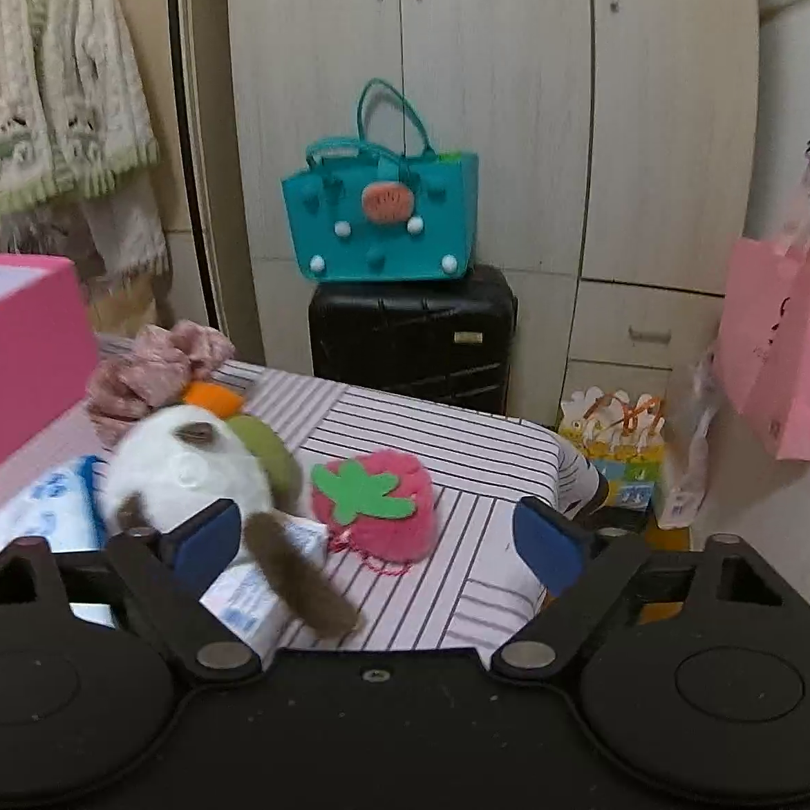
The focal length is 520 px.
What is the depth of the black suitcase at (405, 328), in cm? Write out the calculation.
Actual span ~ 35.3 cm
Opposite edges: (309, 317), (511, 341)
Span in the image = sqrt((511 - 309)**2 + (341 - 317)**2) = 203 px
Depth = focal length * actual span / span in the image = 520 * 35.3 / 203 = 90.4 cm
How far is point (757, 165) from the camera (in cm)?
75.8
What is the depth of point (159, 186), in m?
1.173
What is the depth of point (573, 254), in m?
0.952
